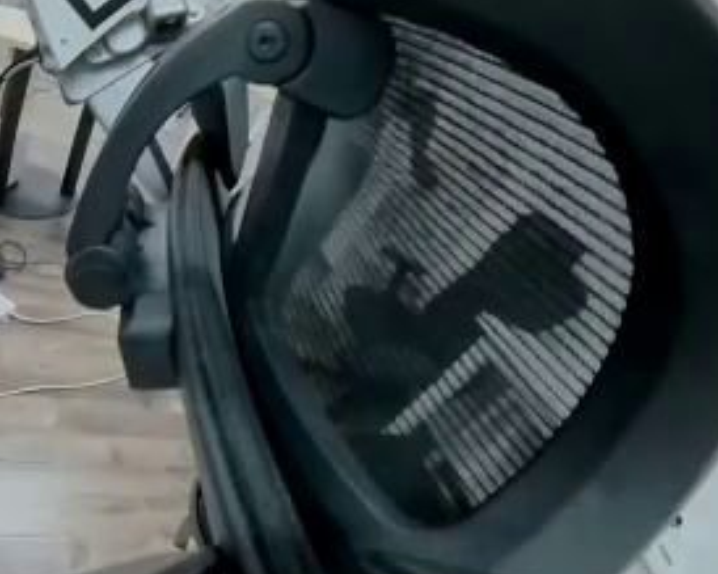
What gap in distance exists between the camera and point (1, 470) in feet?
2.147

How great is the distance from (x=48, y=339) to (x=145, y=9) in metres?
1.260

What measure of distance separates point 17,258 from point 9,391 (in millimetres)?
655

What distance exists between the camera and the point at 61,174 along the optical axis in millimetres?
1797

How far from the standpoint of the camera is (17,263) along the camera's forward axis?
117.2 centimetres

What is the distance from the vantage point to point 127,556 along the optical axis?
71.6cm

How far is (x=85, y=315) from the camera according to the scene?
48.03 inches

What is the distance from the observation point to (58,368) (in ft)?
3.240

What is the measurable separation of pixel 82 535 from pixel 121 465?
9.33 inches

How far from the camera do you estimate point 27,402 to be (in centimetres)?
83.5

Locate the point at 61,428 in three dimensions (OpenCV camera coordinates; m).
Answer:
(-0.820, 0.374, 0.851)

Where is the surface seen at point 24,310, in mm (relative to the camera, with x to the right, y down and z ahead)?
(-1123, 42, 1051)

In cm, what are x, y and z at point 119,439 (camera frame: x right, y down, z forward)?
(-69.3, 43.1, 95.0)

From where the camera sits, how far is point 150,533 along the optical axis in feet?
2.626

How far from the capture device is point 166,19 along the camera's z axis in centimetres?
21.2
